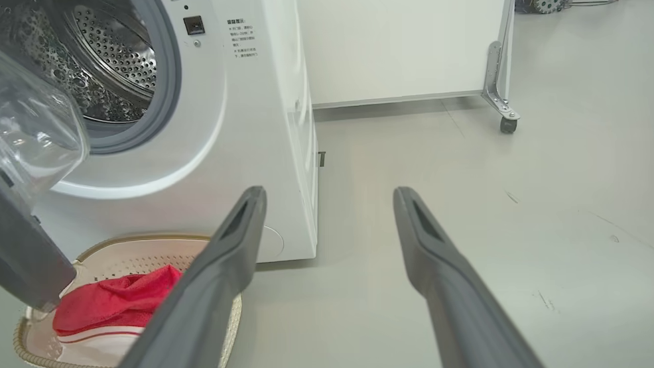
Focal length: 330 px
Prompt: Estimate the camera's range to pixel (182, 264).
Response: Pixel (182, 264) has a depth from the camera of 23.1 inches.

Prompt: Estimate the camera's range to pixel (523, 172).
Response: Pixel (523, 172) has a depth from the camera of 32.8 inches.

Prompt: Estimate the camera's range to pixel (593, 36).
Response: Pixel (593, 36) has a depth from the camera of 66.9 inches.

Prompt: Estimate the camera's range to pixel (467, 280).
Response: Pixel (467, 280) has a depth from the camera of 3.0 inches.

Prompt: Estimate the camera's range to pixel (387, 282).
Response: Pixel (387, 282) has a depth from the camera of 24.0 inches.

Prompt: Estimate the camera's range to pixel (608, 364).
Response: Pixel (608, 364) has a depth from the camera of 17.7 inches.

